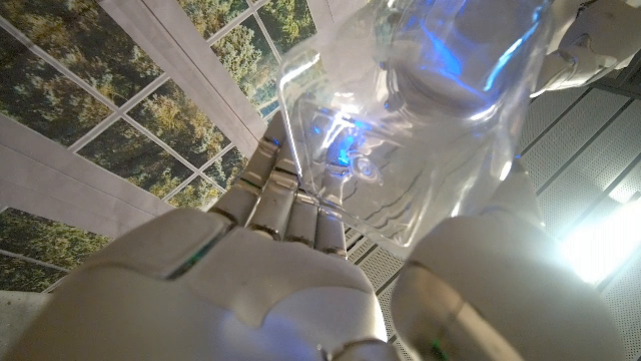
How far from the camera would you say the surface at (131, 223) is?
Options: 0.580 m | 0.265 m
0.580 m
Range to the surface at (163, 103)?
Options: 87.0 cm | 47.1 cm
47.1 cm
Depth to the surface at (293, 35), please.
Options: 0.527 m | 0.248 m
0.527 m
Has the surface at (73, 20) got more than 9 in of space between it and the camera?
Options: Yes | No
Yes
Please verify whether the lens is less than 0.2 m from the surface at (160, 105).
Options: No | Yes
No
